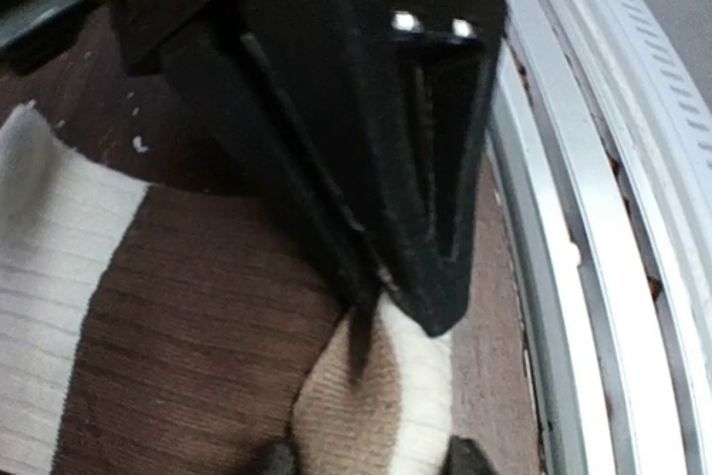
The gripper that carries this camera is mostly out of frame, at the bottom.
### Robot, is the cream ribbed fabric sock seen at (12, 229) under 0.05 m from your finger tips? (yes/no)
No.

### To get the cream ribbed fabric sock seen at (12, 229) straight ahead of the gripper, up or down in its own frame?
Up.

